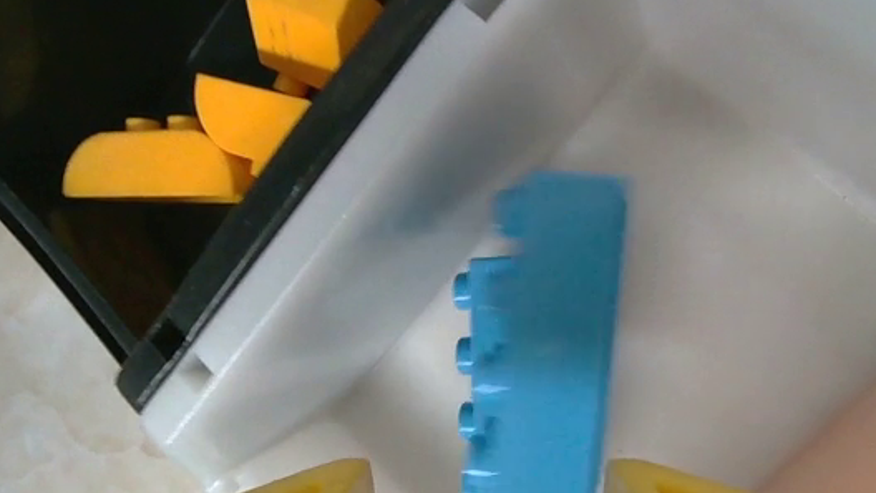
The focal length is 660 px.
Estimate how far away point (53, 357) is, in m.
0.24
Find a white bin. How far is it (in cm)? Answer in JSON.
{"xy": [750, 57], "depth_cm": 11.9}
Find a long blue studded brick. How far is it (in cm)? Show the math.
Location: (543, 337)
Edges: (459, 343), (612, 359)
Size in pixels = sqrt((612 - 459)**2 + (359 - 343)**2) = 154 px
Actual size ~ 3.7 cm
Depth = focal length * actual size / size in pixels = 660 * 3.7 / 154 = 15.9 cm
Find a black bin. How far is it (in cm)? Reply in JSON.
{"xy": [38, 39], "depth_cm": 18.4}
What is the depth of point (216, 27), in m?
0.22
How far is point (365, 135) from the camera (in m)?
0.12
